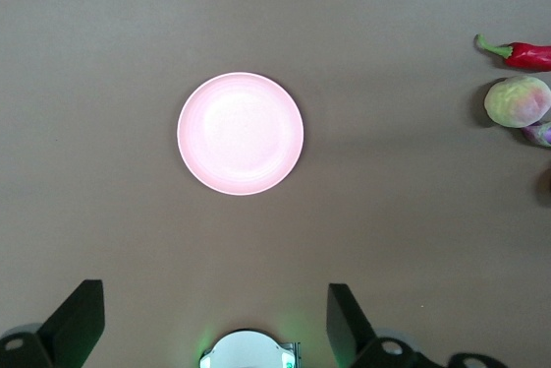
The z-distance from the camera to the red chili pepper is 549 mm.
The pink plate has a width of 197 mm.
The pink plate is at a depth of 615 mm.
